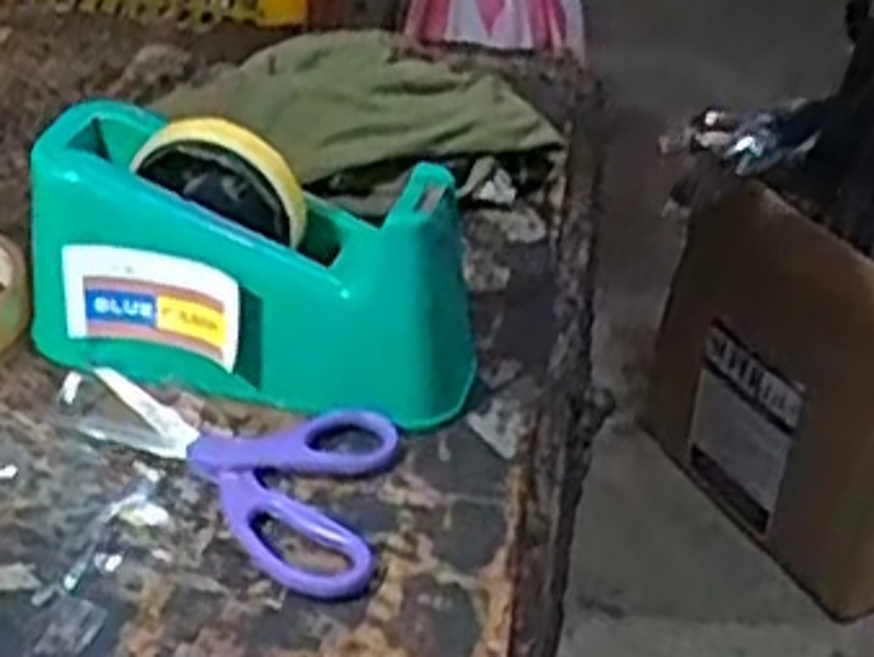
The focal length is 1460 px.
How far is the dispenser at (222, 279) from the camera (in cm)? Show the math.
Endpoints: (31, 222), (469, 307)
Real span ≈ 19.5 cm
Apparent span = √((469 − 31)² + (307 − 222)²) = 446 px
Depth = focal length × real span ÷ apparent span = 1460 × 19.5 ÷ 446 = 63.8 cm
